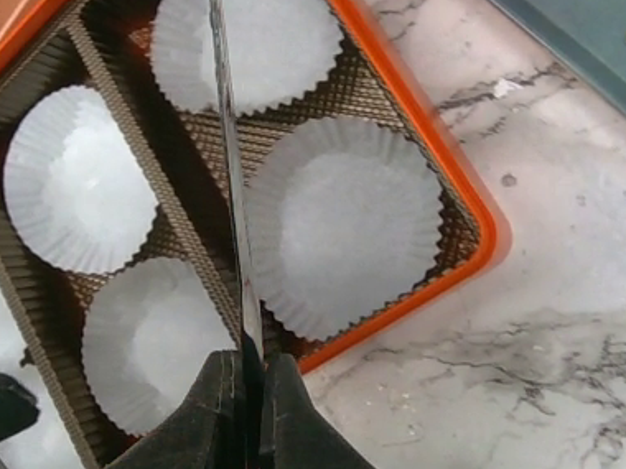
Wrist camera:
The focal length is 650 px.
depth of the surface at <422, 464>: 11.0 in
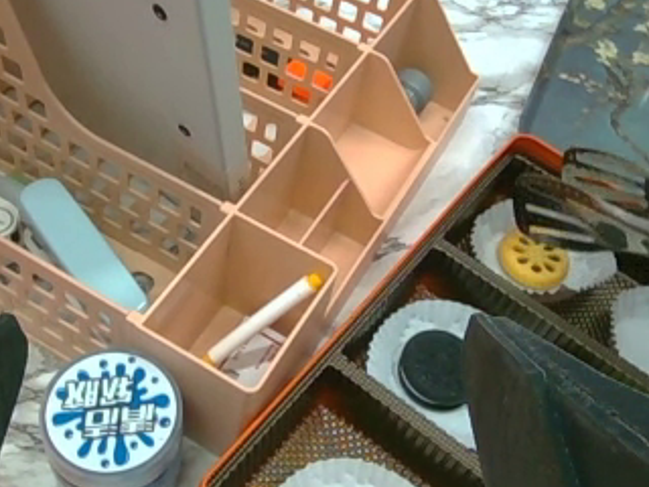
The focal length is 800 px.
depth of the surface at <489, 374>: 5.4 in
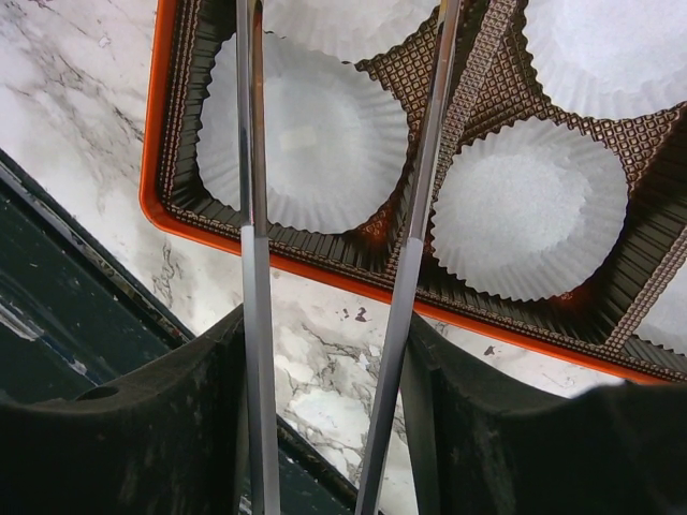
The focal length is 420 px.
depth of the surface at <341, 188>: 8.1 in
